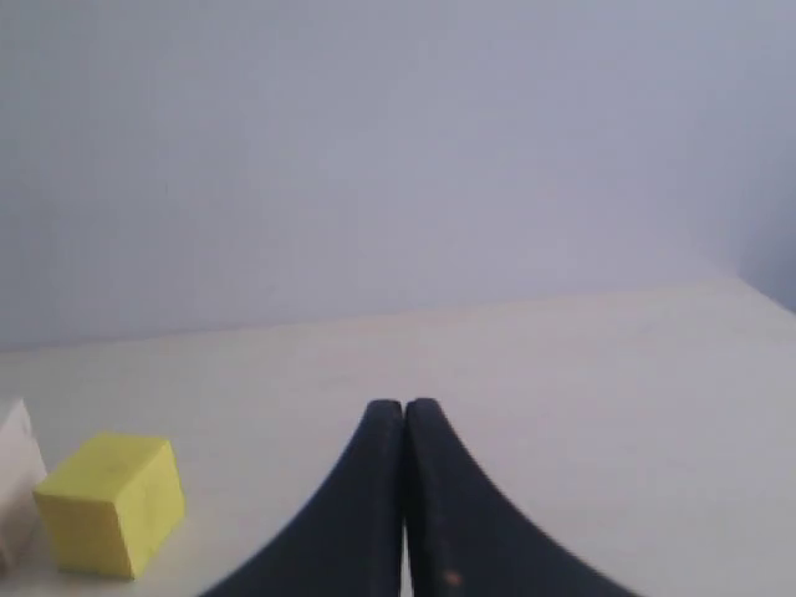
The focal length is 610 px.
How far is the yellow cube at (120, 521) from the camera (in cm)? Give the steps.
Physical span ~ 9.3 cm
Edge pixels: (91, 440), (139, 573)
Span in pixels = sqrt((139 - 91)**2 + (573 - 440)**2) = 141 px
Distance from the camera = focal length * physical span / span in pixels = 610 * 9.3 / 141 = 40.2 cm
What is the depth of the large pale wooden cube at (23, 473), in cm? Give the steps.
Physical span ~ 10.1 cm
Edge pixels: (23, 401), (23, 549)
Span in pixels = 549 - 401 = 148 px
Distance from the camera = focal length * physical span / span in pixels = 610 * 10.1 / 148 = 41.6 cm
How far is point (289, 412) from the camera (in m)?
0.545
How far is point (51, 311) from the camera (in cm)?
70.2
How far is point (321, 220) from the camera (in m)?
0.679
